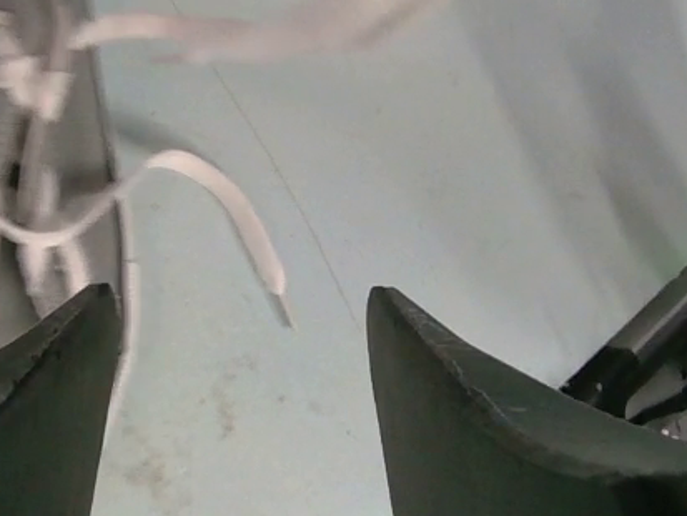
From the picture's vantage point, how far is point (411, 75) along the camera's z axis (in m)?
0.340

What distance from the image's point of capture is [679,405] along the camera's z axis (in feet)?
1.388

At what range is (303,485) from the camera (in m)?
0.319

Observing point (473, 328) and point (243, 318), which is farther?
point (473, 328)

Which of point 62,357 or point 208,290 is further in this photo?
point 208,290

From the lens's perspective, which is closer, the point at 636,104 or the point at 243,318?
the point at 243,318

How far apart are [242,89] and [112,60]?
56 mm

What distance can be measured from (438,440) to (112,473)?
21.3 cm

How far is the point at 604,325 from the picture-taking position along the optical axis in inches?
16.15

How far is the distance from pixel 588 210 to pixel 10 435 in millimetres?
364

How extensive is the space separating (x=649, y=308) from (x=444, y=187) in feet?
0.509

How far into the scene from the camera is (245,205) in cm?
29.6

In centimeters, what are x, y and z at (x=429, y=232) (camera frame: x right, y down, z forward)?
(3.9, -1.3, 34.9)

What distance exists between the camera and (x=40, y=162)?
204mm

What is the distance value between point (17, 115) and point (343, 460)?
210 millimetres

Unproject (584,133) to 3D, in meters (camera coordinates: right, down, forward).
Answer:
(0.127, -0.067, 0.399)

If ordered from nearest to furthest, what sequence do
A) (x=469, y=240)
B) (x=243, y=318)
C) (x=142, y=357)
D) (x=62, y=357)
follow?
(x=62, y=357) → (x=142, y=357) → (x=243, y=318) → (x=469, y=240)

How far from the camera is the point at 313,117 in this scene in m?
0.314

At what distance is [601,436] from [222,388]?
0.772 feet

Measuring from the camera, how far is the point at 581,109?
397 millimetres

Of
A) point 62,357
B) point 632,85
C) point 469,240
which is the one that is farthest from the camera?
point 632,85

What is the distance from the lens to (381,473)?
0.340 meters

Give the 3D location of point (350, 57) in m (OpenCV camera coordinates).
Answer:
(0.002, -0.091, 0.323)
